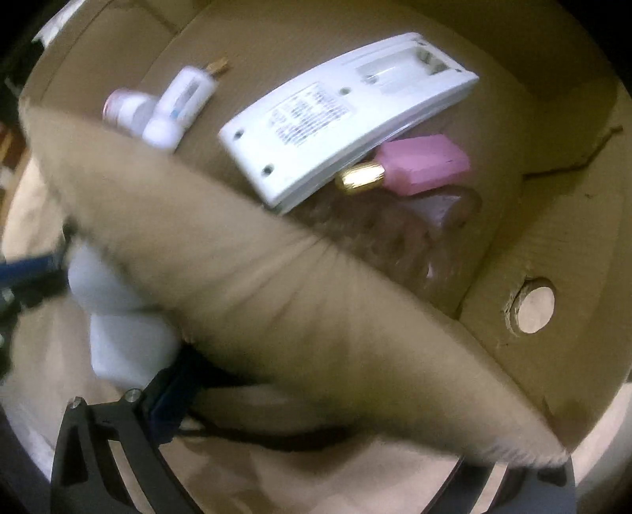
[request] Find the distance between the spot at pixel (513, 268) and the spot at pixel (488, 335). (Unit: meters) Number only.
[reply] 0.032
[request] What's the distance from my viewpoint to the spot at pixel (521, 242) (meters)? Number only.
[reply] 0.080
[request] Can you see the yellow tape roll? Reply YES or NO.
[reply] NO
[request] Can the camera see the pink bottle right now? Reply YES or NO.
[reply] YES
